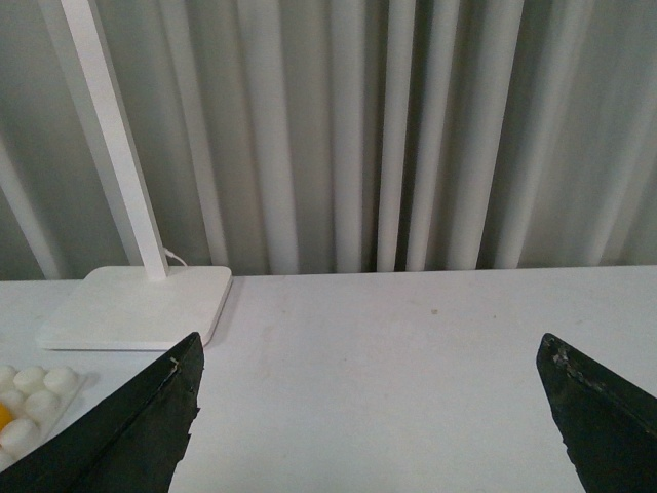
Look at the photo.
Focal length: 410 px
The spot at pixel (430, 131): less than 1000 mm from camera? Answer: yes
What's the camera depth reading for the spot at pixel (630, 314) (mm)? Answer: 504
The spot at pixel (386, 452) is how far from the camera (mm)? Answer: 354
distance camera the spot at pixel (68, 171)
Report lengths in mm. Answer: 590
Depth reading at the spot at pixel (264, 88) (mm)? Answer: 515
If I drew a straight line from the spot at pixel (386, 452) to the spot at pixel (448, 77), how long would it be (mm)? Answer: 421
